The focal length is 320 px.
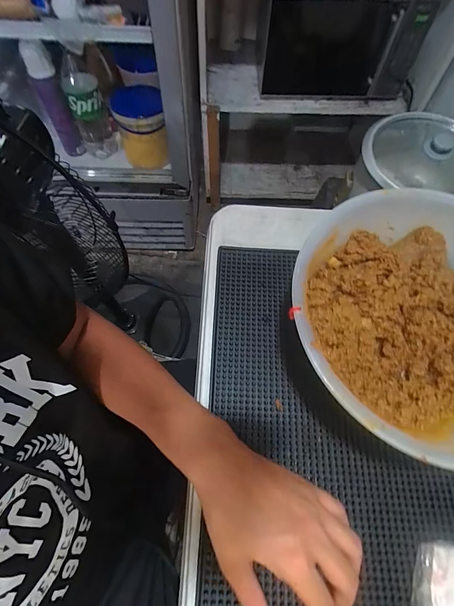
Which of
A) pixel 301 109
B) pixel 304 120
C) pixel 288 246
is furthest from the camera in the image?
pixel 304 120

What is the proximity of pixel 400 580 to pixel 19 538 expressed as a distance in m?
0.323

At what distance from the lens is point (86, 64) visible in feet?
2.809

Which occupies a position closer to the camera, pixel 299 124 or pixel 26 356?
pixel 26 356

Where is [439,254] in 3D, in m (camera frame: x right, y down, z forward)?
(0.214, -0.049, 0.322)

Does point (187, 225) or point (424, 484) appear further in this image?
point (187, 225)

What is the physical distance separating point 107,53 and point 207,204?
64.1cm

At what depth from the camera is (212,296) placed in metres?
0.395

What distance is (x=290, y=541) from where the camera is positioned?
226mm

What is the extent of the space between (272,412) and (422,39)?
3.224 feet

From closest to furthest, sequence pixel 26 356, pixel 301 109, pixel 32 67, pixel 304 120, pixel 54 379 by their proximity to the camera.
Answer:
pixel 26 356 → pixel 54 379 → pixel 32 67 → pixel 301 109 → pixel 304 120

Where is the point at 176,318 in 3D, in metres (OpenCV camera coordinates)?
(-0.176, 0.055, 1.109)

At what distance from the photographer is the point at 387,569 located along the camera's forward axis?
0.923ft

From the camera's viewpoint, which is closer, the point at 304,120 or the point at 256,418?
the point at 256,418

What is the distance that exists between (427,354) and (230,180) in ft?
4.122

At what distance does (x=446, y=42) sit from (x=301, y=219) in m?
0.758

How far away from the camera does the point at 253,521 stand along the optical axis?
0.236 metres

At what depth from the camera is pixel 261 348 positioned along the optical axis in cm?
36.1

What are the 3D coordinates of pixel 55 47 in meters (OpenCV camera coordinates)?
(-0.416, -0.621, 0.776)

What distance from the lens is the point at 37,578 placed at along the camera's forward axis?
0.271 metres

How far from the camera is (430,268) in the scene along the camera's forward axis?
0.320 meters

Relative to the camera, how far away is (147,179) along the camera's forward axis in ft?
3.217

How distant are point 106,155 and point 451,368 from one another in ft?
3.523
